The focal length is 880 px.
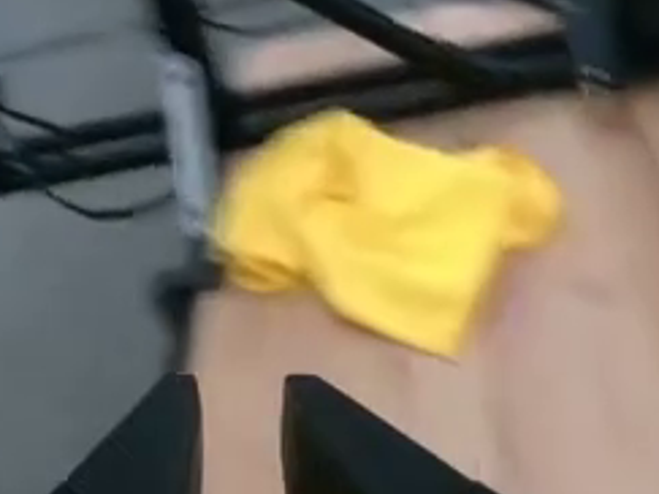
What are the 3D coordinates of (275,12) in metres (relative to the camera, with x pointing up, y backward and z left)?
(0.203, -0.767, 0.049)

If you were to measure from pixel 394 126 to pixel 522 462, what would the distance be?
1.141 feet

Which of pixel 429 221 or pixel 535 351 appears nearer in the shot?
pixel 535 351

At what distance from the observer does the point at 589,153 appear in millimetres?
699

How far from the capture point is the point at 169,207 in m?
0.77

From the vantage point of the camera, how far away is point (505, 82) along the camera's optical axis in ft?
2.53

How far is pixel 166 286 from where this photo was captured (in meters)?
0.68

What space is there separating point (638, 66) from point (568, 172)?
0.396 feet

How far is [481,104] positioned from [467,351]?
0.27 metres

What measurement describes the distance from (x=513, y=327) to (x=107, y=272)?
5.657 ft

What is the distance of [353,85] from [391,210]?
0.18 m

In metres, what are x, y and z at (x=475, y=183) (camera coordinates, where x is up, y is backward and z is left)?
(0.046, -0.662, -0.101)

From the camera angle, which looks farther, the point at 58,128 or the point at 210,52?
the point at 58,128

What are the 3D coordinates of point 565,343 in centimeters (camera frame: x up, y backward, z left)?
(-5.9, -57.1, -14.1)

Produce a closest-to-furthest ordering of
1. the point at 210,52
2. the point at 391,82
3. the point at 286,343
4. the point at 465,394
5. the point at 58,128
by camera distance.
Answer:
the point at 465,394 → the point at 286,343 → the point at 210,52 → the point at 391,82 → the point at 58,128

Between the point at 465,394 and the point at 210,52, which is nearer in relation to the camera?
the point at 465,394

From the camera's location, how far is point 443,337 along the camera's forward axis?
58.6cm

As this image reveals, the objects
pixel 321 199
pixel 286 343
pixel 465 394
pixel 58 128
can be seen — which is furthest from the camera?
pixel 58 128

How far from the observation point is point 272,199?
2.233 ft

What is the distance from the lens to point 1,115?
86.7 cm

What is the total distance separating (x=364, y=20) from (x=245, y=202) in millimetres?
180

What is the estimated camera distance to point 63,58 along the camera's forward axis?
2.73m

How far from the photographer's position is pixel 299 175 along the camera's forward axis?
0.68 meters
